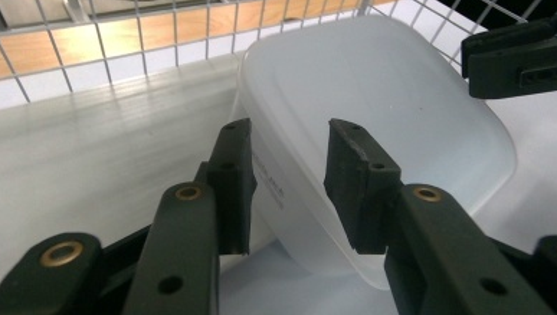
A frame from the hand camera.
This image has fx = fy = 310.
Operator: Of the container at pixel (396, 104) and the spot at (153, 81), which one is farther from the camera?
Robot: spot at (153, 81)
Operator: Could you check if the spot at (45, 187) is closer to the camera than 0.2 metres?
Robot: Yes.
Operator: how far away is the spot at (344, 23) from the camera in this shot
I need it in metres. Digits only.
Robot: 0.178
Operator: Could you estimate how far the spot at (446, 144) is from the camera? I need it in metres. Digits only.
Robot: 0.158
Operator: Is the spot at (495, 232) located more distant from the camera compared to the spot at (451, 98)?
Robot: Yes.
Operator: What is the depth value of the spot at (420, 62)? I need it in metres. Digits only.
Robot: 0.182
